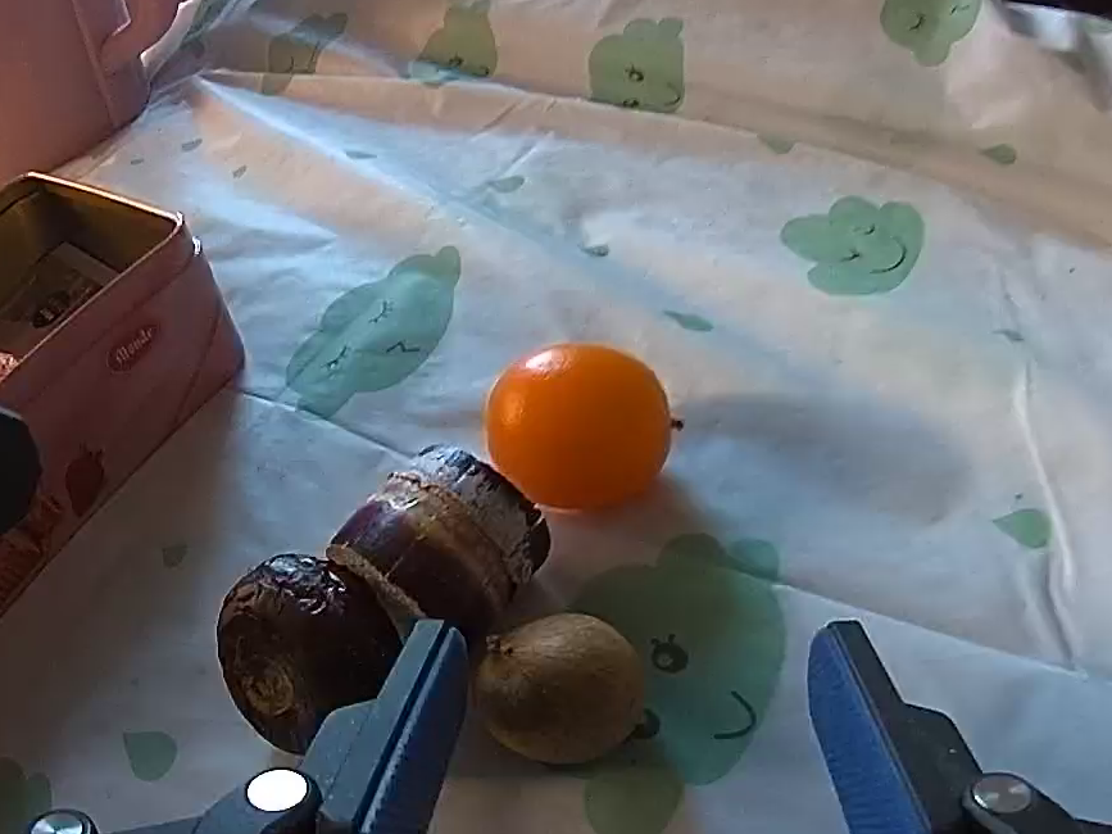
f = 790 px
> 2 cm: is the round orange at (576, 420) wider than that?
Yes.
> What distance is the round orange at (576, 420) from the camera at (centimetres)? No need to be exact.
16
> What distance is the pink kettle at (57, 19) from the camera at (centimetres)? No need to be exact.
30
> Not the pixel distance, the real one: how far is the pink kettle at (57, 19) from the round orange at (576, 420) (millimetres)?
411
